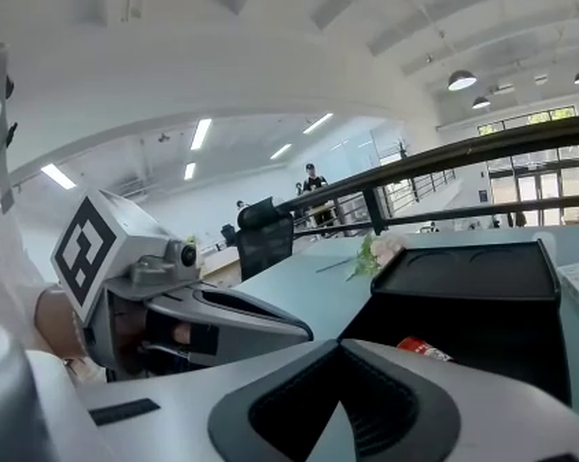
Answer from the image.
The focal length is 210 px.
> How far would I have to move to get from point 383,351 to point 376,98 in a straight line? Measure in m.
About 4.36 m.
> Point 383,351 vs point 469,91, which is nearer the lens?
Point 383,351.
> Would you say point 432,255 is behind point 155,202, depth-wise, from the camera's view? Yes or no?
No.
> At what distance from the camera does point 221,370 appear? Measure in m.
About 0.07 m.
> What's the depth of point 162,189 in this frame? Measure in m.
About 4.82 m.
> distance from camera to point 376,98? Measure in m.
About 3.26 m.
